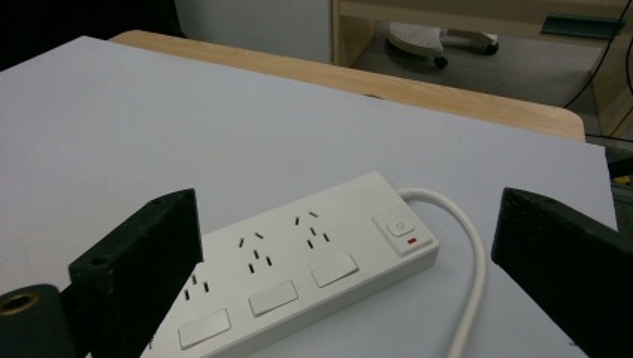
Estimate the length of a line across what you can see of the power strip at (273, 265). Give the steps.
True size ~ 8.7 cm
Opposite edges: (250, 218), (303, 325)
Apparent size = sqrt((303 - 250)**2 + (325 - 218)**2) = 119 px
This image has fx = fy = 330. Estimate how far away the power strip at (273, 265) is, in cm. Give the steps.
Depth = focal length * true size / apparent size = 330 * 8.7 / 119 = 24.1 cm
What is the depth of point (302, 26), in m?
1.444
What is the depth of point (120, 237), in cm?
6.8
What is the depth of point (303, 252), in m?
0.227
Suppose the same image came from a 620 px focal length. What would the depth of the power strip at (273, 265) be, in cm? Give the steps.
Depth = focal length * true size / apparent size = 620 * 8.7 / 119 = 45.3 cm
